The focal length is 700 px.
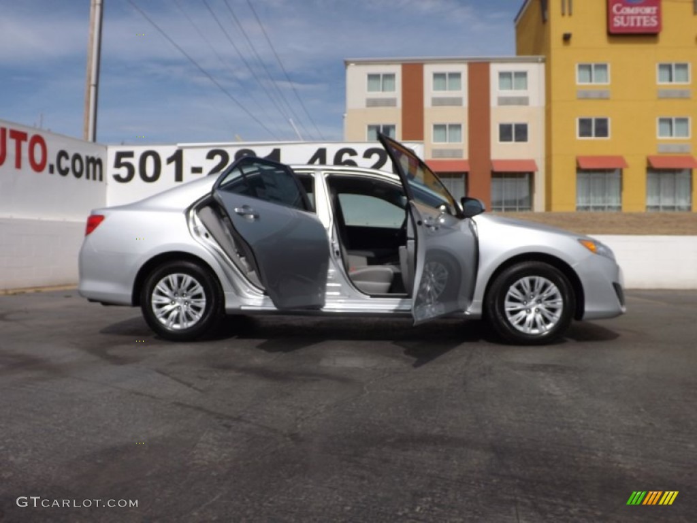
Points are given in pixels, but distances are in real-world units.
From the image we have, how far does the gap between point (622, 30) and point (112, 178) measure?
28901mm

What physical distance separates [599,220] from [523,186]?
34.8 ft

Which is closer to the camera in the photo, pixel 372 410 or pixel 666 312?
pixel 372 410

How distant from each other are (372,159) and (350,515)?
12.9 meters

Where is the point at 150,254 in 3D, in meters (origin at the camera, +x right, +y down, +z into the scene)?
(-1.79, -0.06, 6.31)

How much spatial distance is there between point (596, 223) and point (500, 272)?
2251 centimetres

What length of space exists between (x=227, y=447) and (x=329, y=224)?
308cm

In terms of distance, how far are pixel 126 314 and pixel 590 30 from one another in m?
33.6

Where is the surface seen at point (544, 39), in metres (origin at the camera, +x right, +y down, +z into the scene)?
(10.45, -11.83, 37.16)

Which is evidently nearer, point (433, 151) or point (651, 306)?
point (651, 306)

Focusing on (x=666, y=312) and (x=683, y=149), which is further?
(x=683, y=149)

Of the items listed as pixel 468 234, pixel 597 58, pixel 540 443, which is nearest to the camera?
pixel 540 443

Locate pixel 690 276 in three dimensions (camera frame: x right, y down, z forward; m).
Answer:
(7.53, 0.34, 15.36)

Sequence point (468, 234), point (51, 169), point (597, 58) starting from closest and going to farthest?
point (468, 234) → point (51, 169) → point (597, 58)

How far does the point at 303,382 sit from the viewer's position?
4.86m

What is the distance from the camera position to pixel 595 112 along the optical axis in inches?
1421

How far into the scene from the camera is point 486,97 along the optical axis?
1474 inches

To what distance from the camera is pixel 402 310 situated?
20.0 ft

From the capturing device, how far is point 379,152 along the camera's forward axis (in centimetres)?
1525

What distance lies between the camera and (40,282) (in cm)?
1334

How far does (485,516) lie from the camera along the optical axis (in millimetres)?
2697

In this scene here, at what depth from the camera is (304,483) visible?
3023 mm

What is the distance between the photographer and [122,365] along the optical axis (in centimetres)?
544
